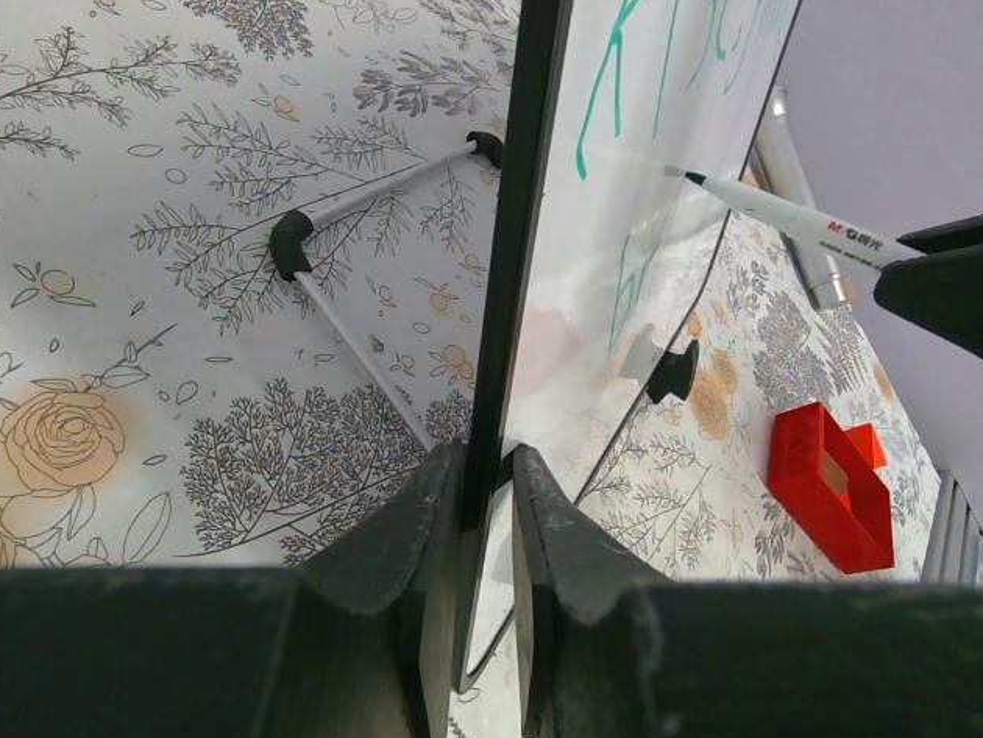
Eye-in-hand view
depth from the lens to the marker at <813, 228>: 0.193 m
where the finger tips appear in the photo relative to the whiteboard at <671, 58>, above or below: below
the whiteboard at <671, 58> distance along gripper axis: 0.061 m
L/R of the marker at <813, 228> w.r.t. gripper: right
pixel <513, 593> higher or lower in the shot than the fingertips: lower
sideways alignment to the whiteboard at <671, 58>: right: 0.040 m
